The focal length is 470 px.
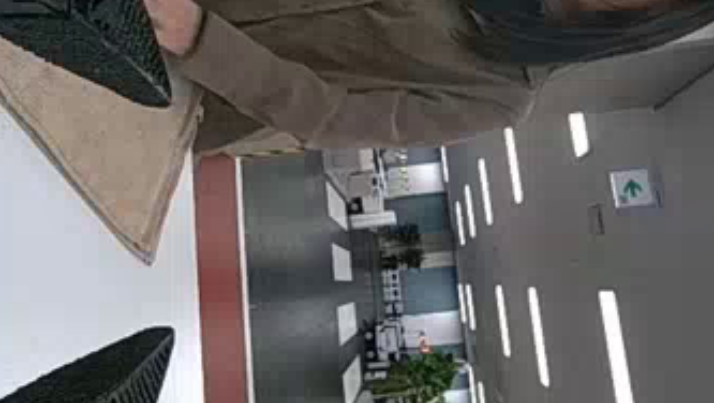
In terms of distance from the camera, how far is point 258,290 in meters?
3.39

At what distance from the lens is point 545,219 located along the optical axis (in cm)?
537.2

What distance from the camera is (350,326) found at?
25.786 feet

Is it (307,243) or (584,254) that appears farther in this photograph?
(307,243)

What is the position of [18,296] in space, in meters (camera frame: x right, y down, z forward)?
(-0.269, 0.076, 0.362)

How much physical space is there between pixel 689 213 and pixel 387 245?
689.3 cm

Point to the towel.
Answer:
(97, 129)

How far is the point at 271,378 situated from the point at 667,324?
8.921 ft

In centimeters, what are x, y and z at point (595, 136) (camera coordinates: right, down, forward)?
(192.2, -52.6, 377.2)

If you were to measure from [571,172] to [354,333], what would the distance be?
5.21 m

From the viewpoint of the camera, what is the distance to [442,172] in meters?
9.30

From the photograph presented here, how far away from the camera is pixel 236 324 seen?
9.512ft

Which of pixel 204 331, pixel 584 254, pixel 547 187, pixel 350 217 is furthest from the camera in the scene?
pixel 350 217

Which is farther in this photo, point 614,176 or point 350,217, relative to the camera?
point 350,217

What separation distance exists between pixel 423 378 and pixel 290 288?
5.34 meters

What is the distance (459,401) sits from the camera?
352.35 inches

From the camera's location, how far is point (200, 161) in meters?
2.61

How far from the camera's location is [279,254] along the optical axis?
4.10 metres
